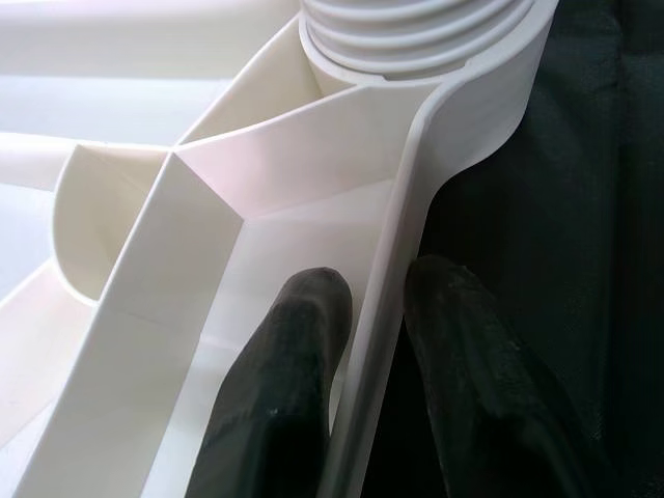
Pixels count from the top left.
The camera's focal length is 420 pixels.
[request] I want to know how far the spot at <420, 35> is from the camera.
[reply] around 0.095 meters
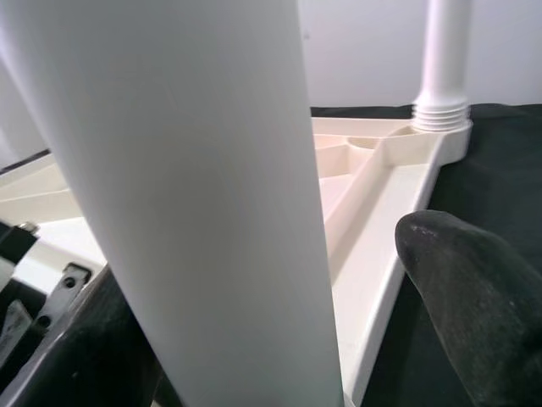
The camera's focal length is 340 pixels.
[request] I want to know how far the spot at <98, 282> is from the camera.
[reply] around 0.066 meters
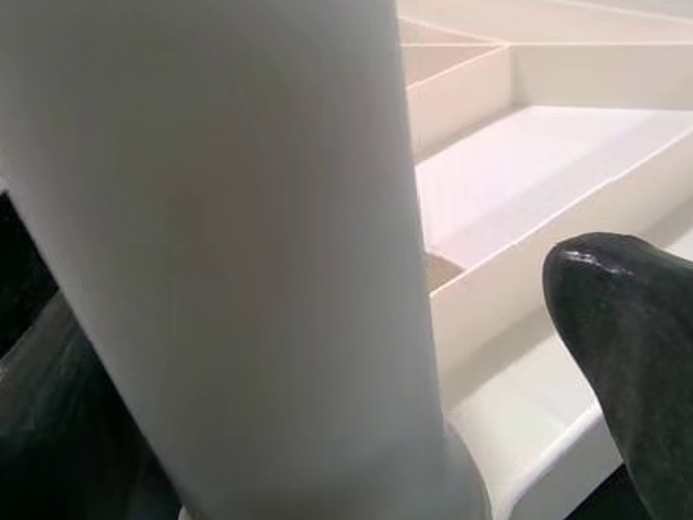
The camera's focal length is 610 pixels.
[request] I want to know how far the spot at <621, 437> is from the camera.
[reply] around 0.084 meters
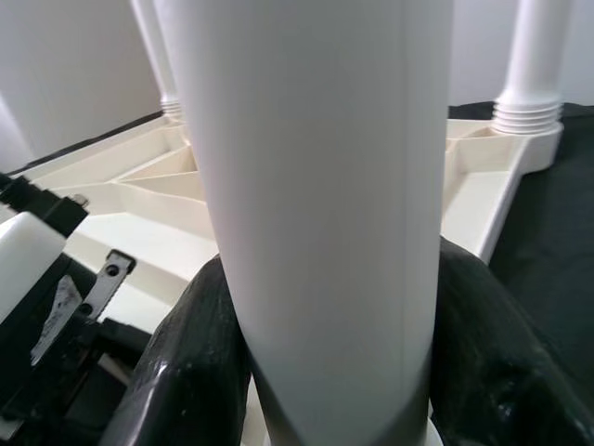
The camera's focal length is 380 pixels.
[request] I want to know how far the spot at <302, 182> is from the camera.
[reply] around 0.051 meters
